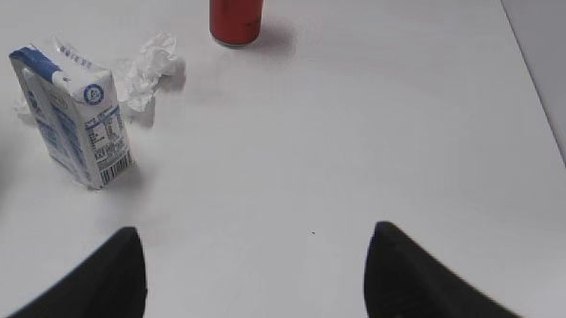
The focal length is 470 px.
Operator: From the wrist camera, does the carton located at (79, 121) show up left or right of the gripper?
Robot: I'd say left.
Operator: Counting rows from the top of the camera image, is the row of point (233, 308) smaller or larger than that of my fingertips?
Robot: The row number is larger for point (233, 308).
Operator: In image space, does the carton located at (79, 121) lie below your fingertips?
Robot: Nope.
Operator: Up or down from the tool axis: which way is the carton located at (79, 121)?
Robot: The gripper should go down.
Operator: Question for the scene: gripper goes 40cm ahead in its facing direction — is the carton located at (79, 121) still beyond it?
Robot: Nope.
